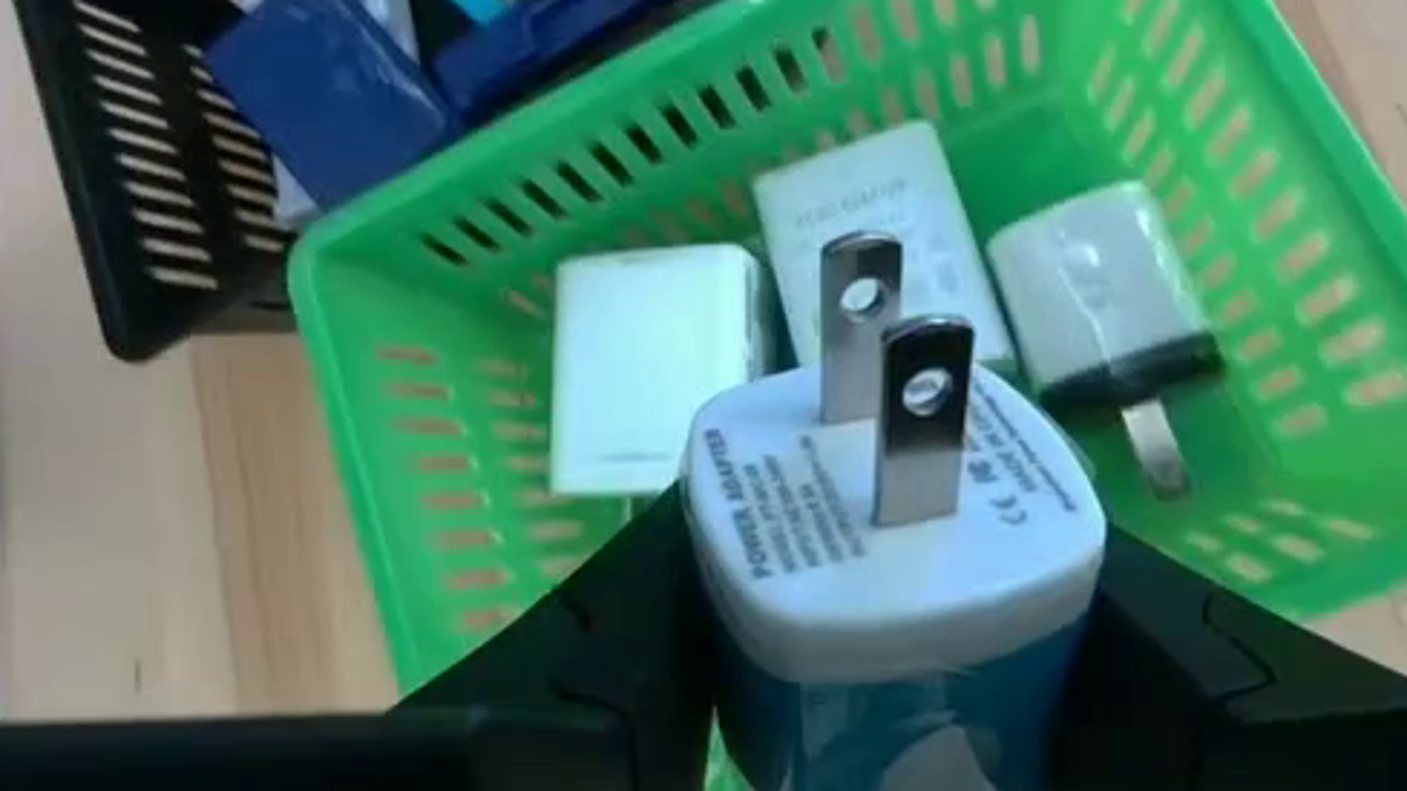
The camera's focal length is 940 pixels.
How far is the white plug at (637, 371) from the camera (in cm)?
17.0
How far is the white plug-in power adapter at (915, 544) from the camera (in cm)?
6.8
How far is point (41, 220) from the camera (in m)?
0.249
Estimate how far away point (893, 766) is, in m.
0.072
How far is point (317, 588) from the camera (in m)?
0.209
